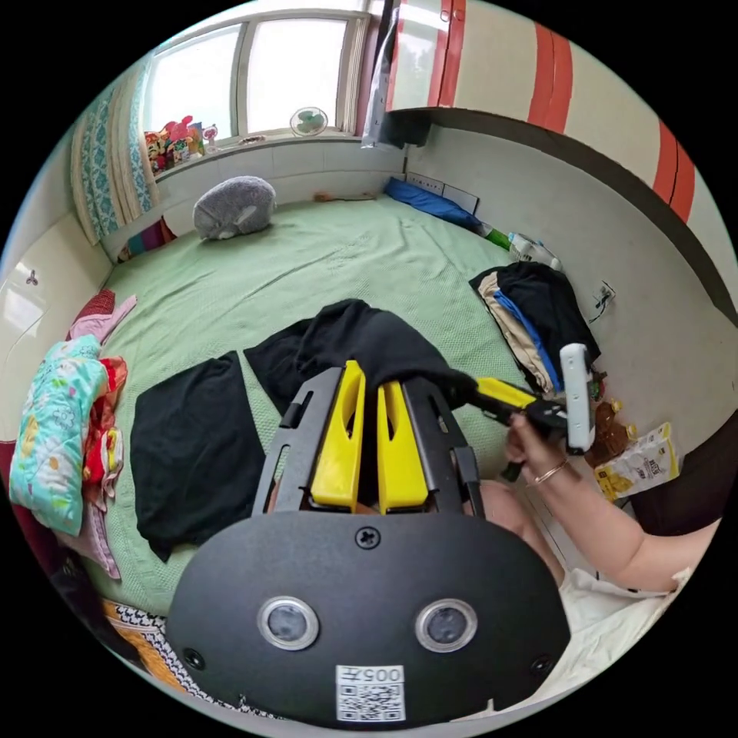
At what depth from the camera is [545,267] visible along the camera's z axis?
1.601 feet

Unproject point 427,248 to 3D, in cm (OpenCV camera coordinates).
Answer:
(24.7, -57.5, 87.4)

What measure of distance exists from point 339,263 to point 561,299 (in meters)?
0.765

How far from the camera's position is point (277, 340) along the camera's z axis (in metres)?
0.486

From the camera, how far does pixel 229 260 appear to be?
746 millimetres

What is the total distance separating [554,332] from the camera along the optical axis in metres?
0.408

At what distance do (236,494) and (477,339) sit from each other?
690 millimetres

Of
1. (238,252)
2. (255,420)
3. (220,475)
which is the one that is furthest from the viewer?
(238,252)

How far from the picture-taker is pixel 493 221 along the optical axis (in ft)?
3.703

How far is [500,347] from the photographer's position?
575 millimetres

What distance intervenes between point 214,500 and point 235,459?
94mm

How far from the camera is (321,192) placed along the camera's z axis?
4.225ft

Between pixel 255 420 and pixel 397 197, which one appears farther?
pixel 397 197

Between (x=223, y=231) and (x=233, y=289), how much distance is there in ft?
2.037

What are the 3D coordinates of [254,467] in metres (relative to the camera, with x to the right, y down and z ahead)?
(-0.225, 0.175, 0.346)

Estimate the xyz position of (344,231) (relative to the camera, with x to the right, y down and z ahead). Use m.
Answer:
(-0.150, -0.714, 0.940)

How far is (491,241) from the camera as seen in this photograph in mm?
1185

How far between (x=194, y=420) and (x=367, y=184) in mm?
1982

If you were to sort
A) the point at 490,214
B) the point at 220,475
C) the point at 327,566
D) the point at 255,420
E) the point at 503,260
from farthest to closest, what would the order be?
the point at 490,214, the point at 503,260, the point at 255,420, the point at 220,475, the point at 327,566

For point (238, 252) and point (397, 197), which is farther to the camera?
point (397, 197)

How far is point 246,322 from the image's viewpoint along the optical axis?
0.535m

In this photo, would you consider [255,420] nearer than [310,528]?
No

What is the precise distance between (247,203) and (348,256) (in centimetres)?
67.0
